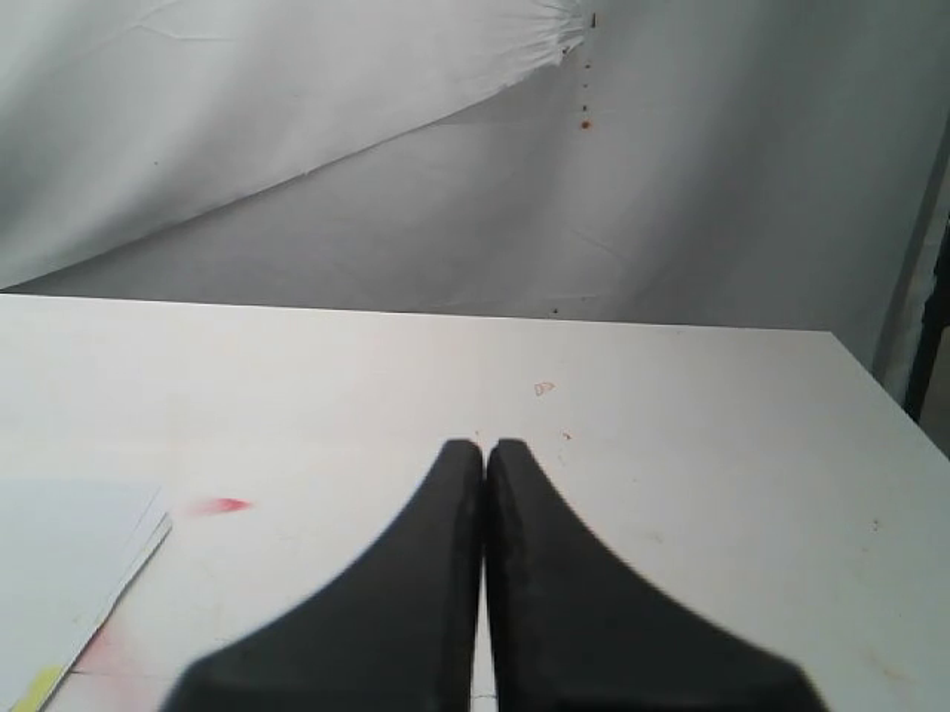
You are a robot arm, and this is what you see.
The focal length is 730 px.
The paper at 77,540 lies roughly 36 centimetres from the fingertips.
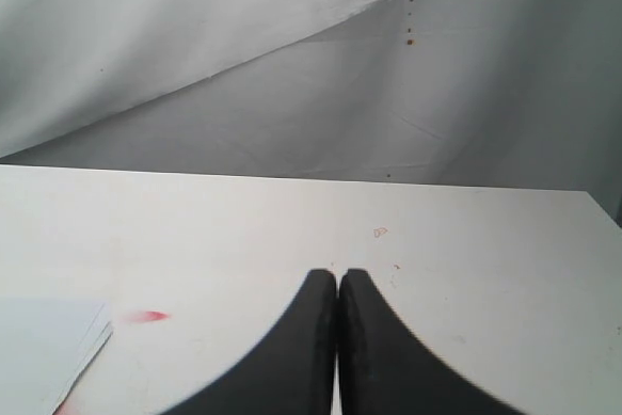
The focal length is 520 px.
The paper at 45,341 lies roughly 36 centimetres from the fingertips.
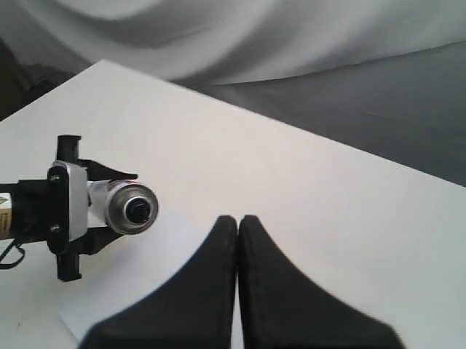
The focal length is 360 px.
The can at 125,203 lies roughly 30 centimetres from the fingertips.
